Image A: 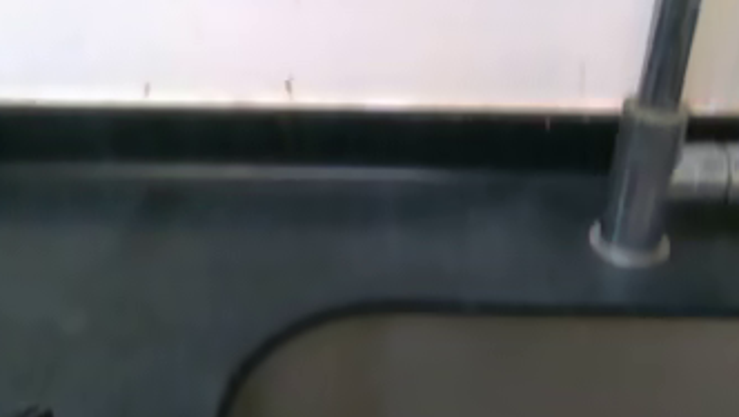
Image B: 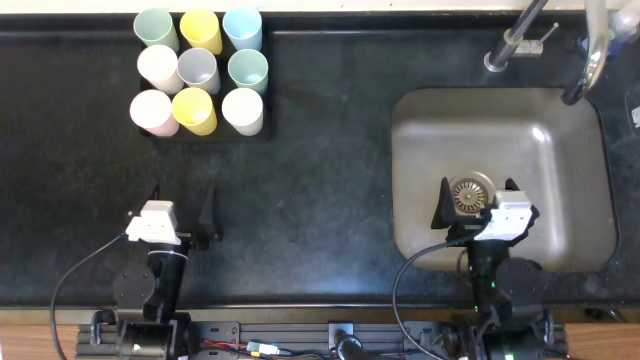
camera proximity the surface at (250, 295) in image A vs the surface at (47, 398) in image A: surface at (47, 398) in image A
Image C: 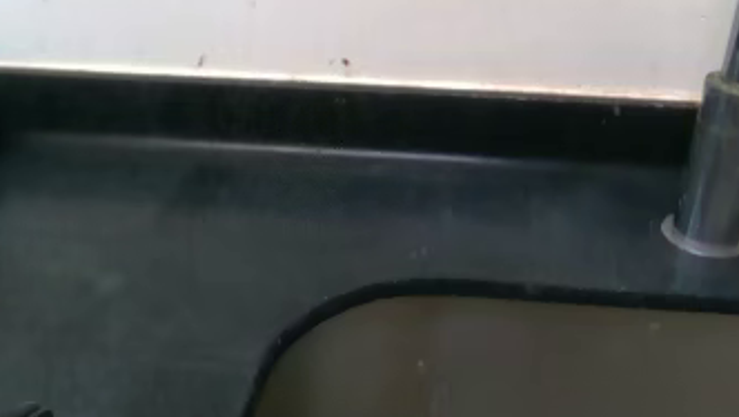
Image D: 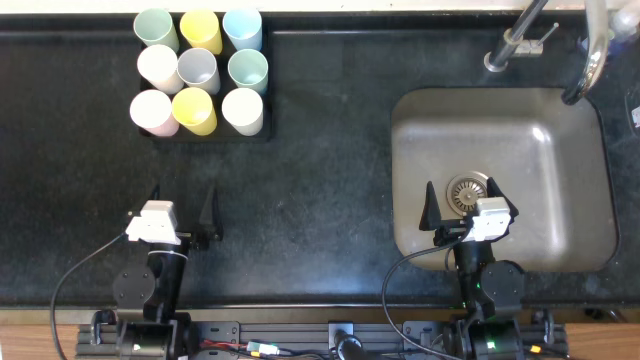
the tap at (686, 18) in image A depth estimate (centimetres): 37.3
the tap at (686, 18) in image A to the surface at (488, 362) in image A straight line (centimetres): 22.0
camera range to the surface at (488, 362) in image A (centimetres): 42.6
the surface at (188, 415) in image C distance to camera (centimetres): 31.3
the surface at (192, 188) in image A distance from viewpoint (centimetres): 53.3
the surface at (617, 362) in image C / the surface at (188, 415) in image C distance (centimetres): 22.3
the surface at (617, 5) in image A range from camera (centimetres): 47.6
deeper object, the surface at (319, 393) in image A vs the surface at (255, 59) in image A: surface at (255, 59) in image A
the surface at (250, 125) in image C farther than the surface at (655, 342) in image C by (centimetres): 14.2
